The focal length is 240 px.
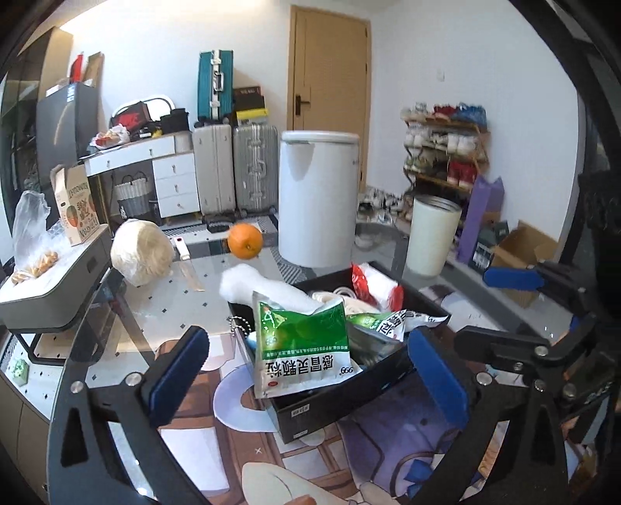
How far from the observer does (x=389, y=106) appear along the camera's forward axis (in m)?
1.95

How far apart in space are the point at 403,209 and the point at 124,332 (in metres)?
2.04

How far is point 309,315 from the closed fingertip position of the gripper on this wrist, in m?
0.03

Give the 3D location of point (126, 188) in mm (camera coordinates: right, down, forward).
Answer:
(-1463, -556, 1433)

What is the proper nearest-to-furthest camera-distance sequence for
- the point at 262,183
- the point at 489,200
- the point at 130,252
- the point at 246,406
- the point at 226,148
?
the point at 246,406 < the point at 130,252 < the point at 489,200 < the point at 226,148 < the point at 262,183

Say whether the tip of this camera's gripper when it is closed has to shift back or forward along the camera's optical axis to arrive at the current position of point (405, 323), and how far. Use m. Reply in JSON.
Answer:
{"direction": "forward", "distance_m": 0.043}

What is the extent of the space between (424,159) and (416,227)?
1.62m

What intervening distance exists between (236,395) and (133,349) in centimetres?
15.3

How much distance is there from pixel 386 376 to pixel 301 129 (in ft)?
7.88

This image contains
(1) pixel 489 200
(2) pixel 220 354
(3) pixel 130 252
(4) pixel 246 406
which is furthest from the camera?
(1) pixel 489 200

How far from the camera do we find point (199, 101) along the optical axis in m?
1.34

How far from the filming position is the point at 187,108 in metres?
1.60

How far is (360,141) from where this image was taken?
2398mm

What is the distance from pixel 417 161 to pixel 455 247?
0.72 m

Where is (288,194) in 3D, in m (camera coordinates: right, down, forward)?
(-0.033, -0.103, 0.372)

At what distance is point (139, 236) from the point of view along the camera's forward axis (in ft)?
1.03

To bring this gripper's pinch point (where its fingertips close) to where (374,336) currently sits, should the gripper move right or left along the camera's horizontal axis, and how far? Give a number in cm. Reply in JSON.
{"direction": "right", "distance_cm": 4.9}

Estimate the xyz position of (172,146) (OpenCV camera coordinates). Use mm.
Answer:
(-1011, -821, 1407)

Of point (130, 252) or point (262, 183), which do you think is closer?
point (130, 252)

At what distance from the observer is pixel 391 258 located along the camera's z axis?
0.45m

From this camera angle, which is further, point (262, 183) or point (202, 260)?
point (262, 183)

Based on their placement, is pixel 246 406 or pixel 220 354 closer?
pixel 246 406

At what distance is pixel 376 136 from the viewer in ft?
7.44

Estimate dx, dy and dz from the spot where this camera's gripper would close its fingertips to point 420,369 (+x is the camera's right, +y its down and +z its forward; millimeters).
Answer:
(50, 15, -41)

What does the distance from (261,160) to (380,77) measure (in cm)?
162.0

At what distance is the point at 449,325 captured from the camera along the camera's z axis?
0.902ft

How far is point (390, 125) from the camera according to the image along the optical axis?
203.1cm
